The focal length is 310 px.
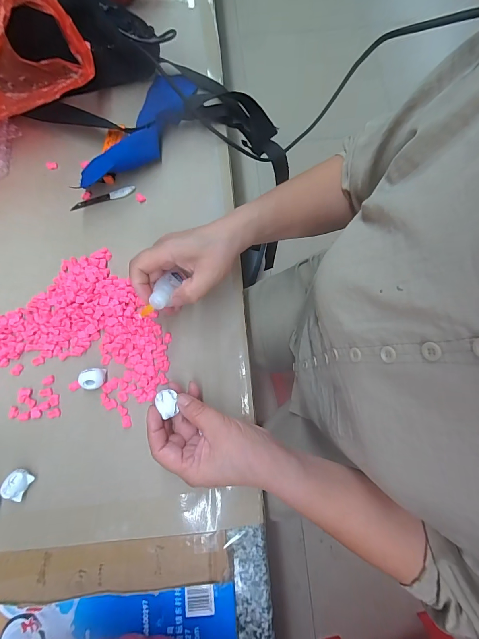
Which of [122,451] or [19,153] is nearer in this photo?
[122,451]

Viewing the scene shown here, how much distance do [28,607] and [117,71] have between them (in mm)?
600

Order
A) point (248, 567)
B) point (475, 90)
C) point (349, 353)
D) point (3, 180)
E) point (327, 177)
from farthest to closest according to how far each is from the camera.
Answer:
point (3, 180) → point (327, 177) → point (248, 567) → point (349, 353) → point (475, 90)

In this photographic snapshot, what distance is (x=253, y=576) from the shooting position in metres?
0.296

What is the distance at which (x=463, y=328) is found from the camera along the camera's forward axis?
7.07 inches

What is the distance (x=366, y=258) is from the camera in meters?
0.245

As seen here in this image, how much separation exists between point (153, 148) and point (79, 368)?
0.921 feet

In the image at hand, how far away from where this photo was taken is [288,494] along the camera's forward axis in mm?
272

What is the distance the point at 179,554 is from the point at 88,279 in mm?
297

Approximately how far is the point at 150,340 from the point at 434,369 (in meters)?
0.263

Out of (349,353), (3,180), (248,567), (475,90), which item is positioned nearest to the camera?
(475,90)

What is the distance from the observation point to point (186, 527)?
0.302m

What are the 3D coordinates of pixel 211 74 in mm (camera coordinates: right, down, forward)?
(-40, -349, 440)

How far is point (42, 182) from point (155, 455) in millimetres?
369

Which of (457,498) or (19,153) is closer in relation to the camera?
(457,498)

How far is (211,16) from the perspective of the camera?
0.466m

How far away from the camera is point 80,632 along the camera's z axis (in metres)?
0.276

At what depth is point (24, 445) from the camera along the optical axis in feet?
1.045

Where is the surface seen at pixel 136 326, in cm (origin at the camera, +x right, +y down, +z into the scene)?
(-11.4, 0.7, 34.2)

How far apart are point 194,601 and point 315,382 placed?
0.786 feet

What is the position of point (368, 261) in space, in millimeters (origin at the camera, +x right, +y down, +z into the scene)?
(101, -46, 242)

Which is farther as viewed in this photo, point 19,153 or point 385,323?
point 19,153

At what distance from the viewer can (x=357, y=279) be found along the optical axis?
0.804 ft
